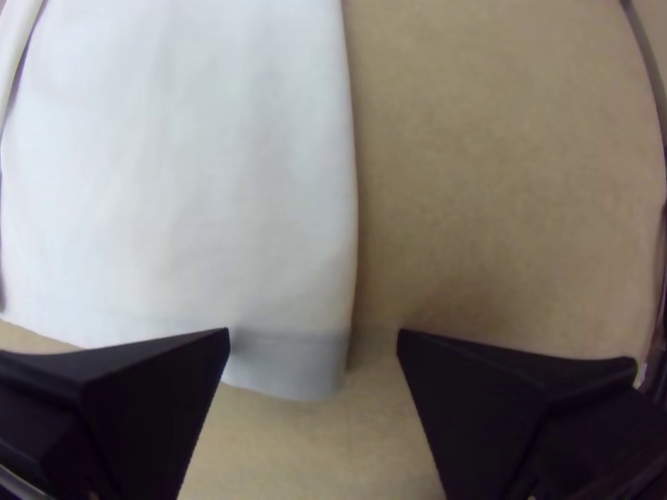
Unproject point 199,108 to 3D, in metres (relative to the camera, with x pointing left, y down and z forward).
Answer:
(0.059, -0.064, 0.124)

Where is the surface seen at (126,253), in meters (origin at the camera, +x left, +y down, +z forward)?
(0.100, 0.001, 0.132)

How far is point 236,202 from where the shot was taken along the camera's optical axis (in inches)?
4.89

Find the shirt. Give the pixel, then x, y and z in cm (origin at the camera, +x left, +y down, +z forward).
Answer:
[206,168], at (5.4, -3.5, 12.5)

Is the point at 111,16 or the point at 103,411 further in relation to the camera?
the point at 111,16

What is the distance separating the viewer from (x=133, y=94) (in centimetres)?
12.8

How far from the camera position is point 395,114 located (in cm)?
11.5

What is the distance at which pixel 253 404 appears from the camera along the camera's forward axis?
5.04 inches

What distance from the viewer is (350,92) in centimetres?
11.7

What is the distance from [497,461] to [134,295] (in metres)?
0.158

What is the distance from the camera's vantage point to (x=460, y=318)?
11.6 centimetres

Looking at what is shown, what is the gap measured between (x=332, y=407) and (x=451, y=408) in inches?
2.53

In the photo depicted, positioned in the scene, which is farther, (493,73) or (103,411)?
(493,73)

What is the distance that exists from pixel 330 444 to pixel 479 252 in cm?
10.4

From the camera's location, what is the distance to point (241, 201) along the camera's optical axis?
0.124 m

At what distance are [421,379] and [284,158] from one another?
9.4cm

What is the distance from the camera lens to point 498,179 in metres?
0.112

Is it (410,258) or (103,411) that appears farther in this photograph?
(410,258)
